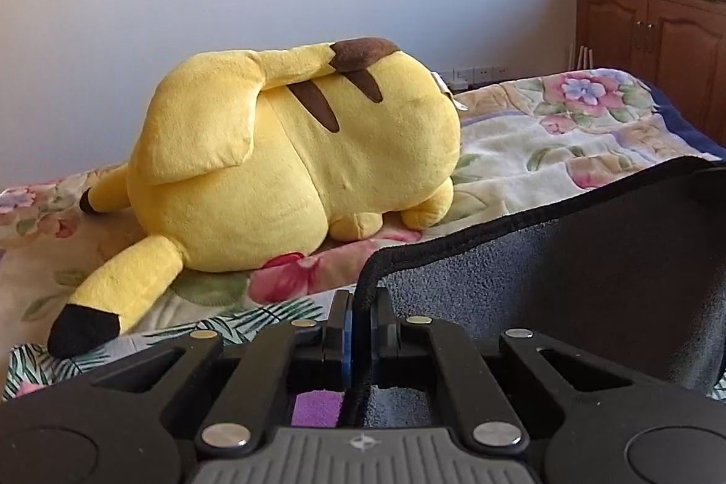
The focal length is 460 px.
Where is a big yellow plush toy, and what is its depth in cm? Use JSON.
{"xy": [293, 162], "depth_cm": 46.4}
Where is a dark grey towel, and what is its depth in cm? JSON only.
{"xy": [577, 261], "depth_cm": 18.1}
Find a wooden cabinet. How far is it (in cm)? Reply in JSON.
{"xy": [718, 57], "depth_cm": 102.9}
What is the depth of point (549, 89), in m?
0.85
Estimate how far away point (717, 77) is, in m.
1.06
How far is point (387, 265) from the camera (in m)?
0.16
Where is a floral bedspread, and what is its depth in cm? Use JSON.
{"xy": [564, 131], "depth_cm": 74.3}
